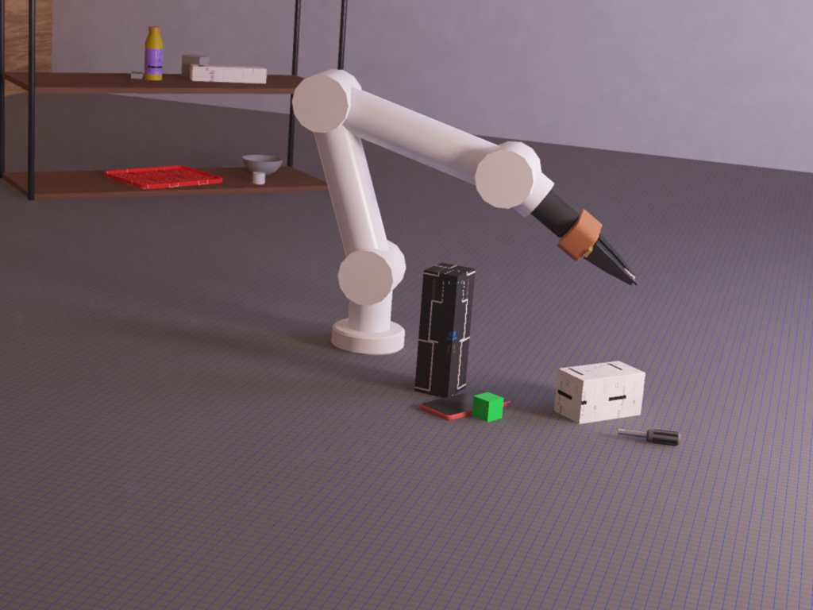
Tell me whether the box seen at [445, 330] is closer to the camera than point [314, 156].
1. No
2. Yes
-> 2. Yes
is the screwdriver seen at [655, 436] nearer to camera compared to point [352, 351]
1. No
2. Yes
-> 2. Yes
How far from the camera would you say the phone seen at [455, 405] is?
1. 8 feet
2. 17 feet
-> 1. 8 feet
